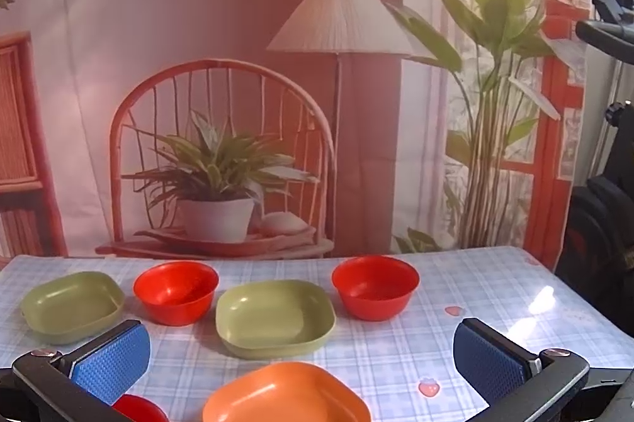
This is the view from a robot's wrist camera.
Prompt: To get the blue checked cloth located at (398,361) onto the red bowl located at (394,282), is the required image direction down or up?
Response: up

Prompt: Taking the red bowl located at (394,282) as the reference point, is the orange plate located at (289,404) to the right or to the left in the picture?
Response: left

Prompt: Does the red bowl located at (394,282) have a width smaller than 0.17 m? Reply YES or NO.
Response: YES

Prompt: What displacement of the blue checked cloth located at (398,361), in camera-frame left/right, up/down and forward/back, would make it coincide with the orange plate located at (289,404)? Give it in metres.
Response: 0.130 m left, 0.027 m down, 0.063 m back

